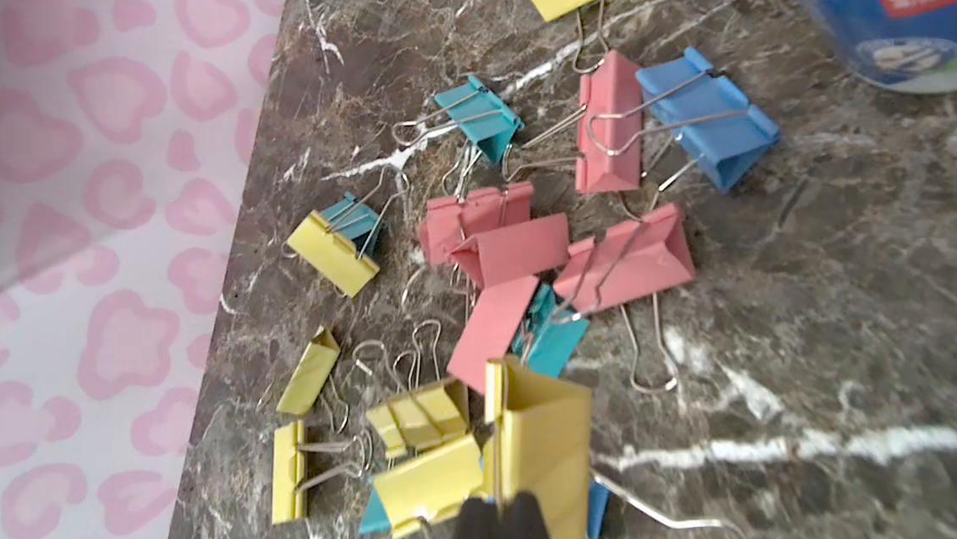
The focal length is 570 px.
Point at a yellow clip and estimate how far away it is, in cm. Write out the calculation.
Pixel: (321, 247)
Opposite edges: (298, 225), (366, 283)
Size in the image = √((366 - 298)² + (283 - 225)²) = 89 px
Actual size ≈ 5.0 cm
Distance = focal length × actual size / size in the image = 570 × 5.0 / 89 = 32.0 cm
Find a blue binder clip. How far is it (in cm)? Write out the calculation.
Pixel: (725, 133)
Opposite edges: (644, 95), (736, 183)
Size in the image = √((736 - 644)² + (183 - 95)²) = 127 px
Actual size ≈ 4.5 cm
Distance = focal length × actual size / size in the image = 570 × 4.5 / 127 = 20.2 cm
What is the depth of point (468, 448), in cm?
24.4
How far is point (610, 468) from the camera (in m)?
0.21
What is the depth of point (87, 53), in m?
0.51
